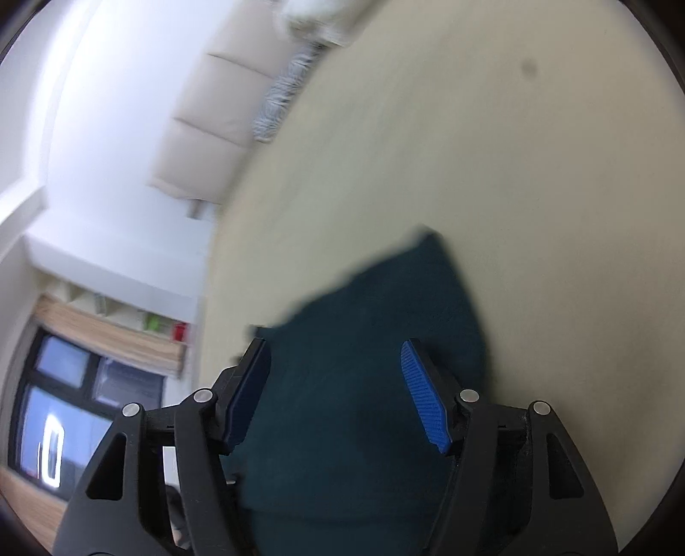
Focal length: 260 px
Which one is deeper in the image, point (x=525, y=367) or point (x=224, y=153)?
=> point (x=224, y=153)
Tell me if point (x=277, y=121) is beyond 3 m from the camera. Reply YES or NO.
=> NO
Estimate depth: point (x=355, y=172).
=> approx. 0.314 m
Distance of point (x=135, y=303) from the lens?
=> approx. 1.697 m
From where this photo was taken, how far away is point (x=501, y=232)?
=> approx. 0.137 m
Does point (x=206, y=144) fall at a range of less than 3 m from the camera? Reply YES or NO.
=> YES
